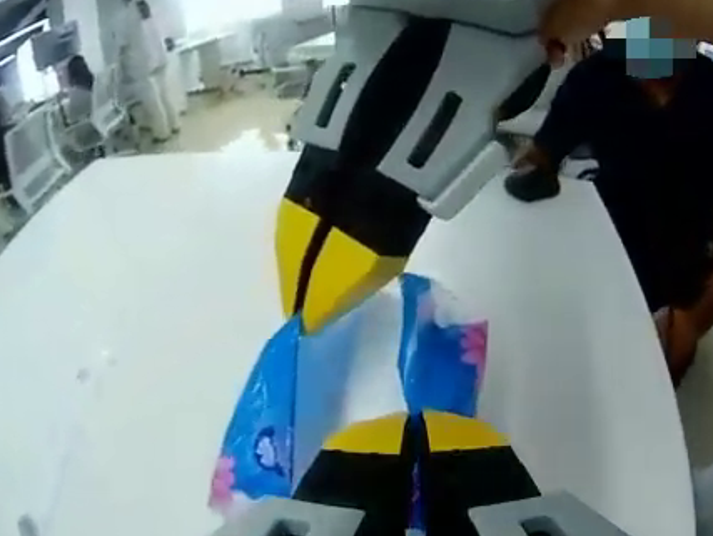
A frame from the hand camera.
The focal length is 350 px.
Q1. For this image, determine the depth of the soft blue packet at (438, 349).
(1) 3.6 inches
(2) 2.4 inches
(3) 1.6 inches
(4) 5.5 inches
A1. 4

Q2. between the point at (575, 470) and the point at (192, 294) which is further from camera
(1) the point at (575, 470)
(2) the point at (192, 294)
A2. 2

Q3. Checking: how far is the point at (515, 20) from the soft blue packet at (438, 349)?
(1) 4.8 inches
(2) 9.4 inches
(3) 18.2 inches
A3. 1

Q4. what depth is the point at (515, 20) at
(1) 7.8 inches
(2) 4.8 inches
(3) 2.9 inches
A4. 3

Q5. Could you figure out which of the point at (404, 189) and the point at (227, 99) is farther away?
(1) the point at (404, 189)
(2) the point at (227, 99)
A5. 2

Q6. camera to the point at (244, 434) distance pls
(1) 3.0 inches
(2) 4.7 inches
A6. 2

